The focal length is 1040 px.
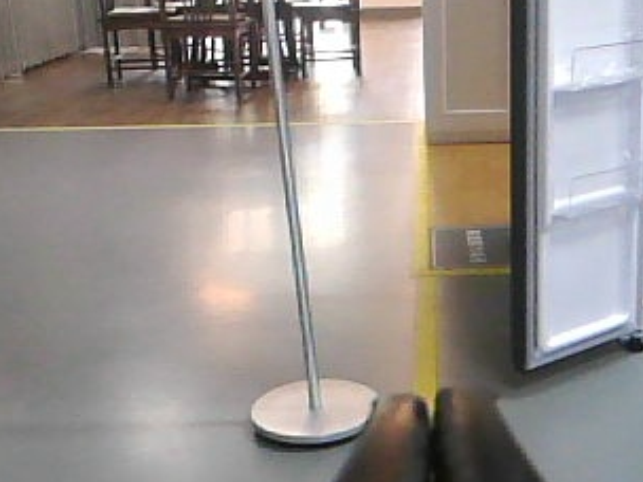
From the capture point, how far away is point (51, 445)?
2.237m

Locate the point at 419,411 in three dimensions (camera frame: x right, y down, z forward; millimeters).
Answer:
(11, 19, 116)

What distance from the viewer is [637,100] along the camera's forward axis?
2.224 m

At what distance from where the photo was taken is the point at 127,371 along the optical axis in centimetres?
256.4

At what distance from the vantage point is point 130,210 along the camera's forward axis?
3989mm

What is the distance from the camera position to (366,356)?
2.539 metres

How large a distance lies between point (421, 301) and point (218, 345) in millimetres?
572

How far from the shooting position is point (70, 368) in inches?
102.57

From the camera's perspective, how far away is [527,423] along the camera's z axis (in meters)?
2.160

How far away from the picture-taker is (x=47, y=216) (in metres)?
3.992

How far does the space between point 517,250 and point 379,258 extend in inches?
41.78

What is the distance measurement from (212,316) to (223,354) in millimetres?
269

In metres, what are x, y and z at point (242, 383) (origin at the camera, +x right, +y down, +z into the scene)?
(-0.179, 0.326, 2.444)

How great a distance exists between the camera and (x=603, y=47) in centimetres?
216.5

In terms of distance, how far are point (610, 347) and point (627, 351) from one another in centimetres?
4.7

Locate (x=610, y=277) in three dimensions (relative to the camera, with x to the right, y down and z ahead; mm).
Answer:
(662, 86, 2358)

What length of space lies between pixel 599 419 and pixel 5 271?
2.006m

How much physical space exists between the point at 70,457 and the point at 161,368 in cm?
43.0
